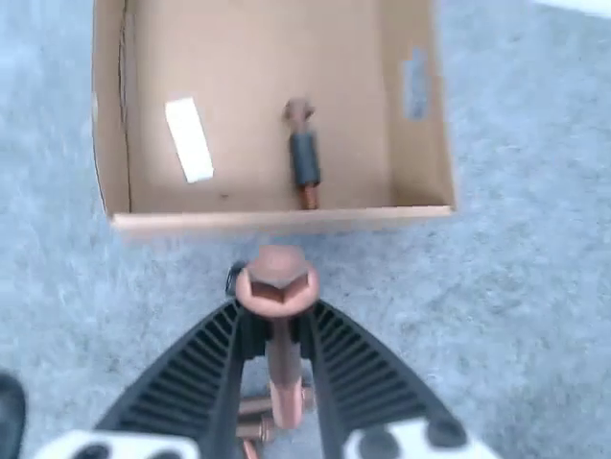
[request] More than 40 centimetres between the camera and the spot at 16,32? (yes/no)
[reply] No
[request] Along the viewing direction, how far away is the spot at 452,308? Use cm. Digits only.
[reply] 30
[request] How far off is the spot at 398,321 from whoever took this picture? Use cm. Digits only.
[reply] 29
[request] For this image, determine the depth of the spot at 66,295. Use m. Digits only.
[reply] 0.23
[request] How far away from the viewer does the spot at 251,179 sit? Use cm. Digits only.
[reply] 27
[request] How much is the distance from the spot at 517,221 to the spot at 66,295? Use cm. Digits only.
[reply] 29
